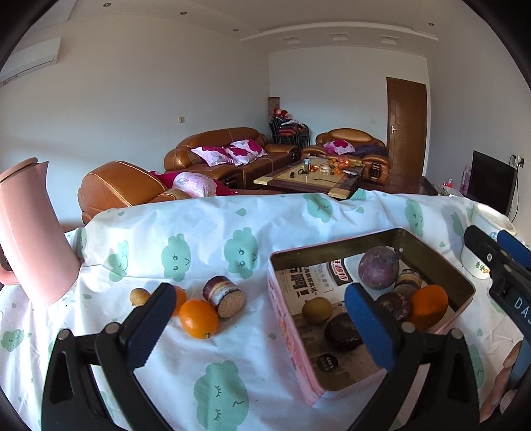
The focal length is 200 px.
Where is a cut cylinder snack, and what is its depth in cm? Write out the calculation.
Position in the image: (220, 290)
Opposite edges: (210, 279), (238, 312)
Apparent span = √((238 - 210)² + (312 - 279)²) = 43 px
Actual span ≈ 4.3 cm
Distance from the camera = focal length × actual span / apparent span = 200 × 4.3 / 43 = 20.0 cm
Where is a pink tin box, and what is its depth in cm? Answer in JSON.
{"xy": [301, 274], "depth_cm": 22.7}
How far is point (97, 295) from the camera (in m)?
0.197
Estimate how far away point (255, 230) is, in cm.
26.1
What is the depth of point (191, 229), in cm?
27.3
